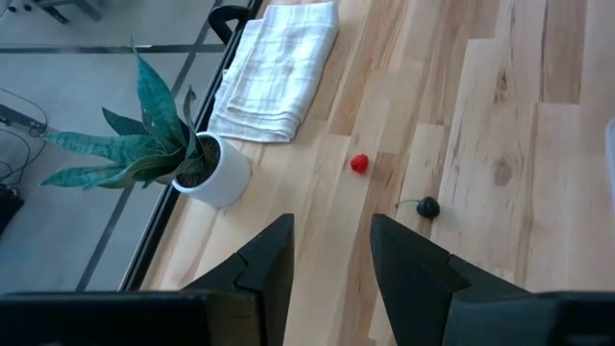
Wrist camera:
side offset the red berry at <359, 162> (cm; positive means right):
5.6
the potted plant side relative to gripper (left/right):
left
required lateral move for the small dark berry at <428, 208>:
right
